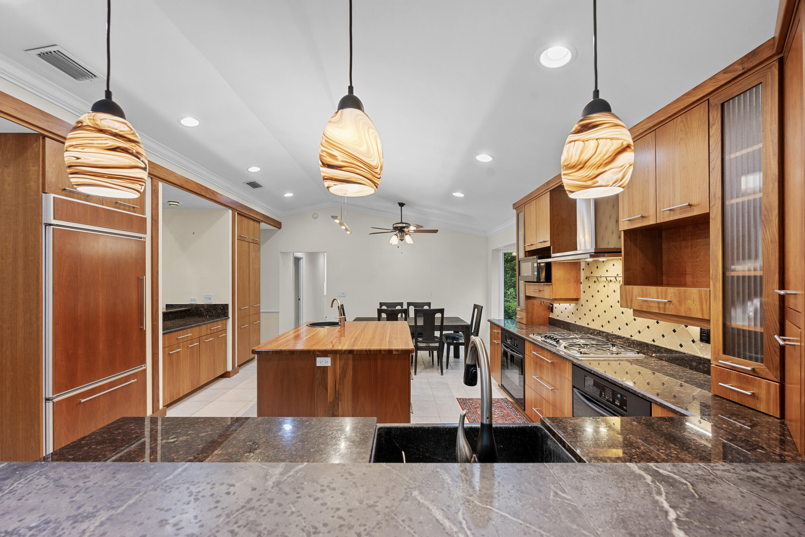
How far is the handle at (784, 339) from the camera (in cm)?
119.5
